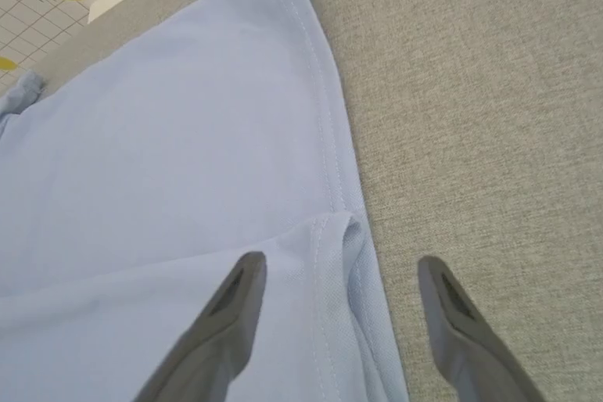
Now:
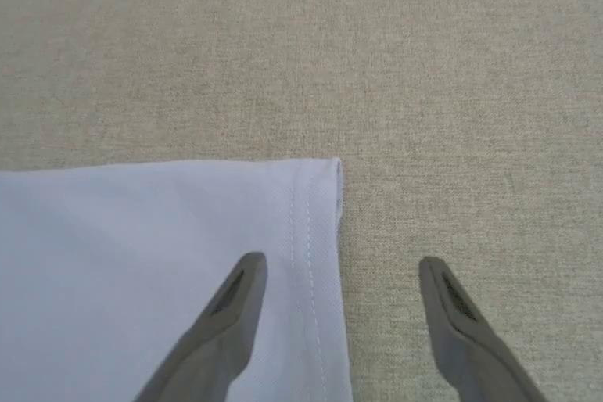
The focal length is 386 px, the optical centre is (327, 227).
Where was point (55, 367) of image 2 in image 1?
[203, 172]
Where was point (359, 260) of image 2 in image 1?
[378, 34]
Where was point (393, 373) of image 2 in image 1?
[416, 88]
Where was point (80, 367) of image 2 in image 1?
[217, 165]
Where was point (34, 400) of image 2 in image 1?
[195, 194]
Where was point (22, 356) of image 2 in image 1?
[182, 175]
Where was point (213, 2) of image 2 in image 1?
out of view
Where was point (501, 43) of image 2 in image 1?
out of view
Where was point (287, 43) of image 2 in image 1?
out of view
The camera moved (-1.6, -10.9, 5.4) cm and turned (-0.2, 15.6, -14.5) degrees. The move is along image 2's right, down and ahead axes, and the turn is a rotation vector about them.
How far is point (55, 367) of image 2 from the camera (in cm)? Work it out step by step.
Same point in image 1: (203, 172)
Lens distortion: small
Corrected for the turn = (203, 172) rotated by (0.2, -15.6, 14.5) degrees = (95, 116)
Shift in y = 116 - 367 = -251 px
Pixels from centre = 116 - 227 = -111 px
Depth = (focal length * move down - pixels from centre * move ahead) / shift = (386 * (-10.9) - (-111) * 5.4) / (-251) = (-4207.4 - (-599.4)) / (-251) = -3608 / (-251) = 14.4 cm
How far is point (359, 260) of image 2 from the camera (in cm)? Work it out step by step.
Same point in image 1: (378, 34)
Lens distortion: small
Corrected for the turn = (378, 34) rotated by (0.2, -15.6, 14.5) degrees = (320, 41)
Shift in y = 41 - 260 = -219 px
Pixels from centre = 41 - 227 = -186 px
Depth = (focal length * move down - pixels from centre * move ahead) / shift = (386 * (-10.9) - (-186) * 5.4) / (-219) = (-4207.4 - (-1004.4)) / (-219) = -3203 / (-219) = 14.6 cm
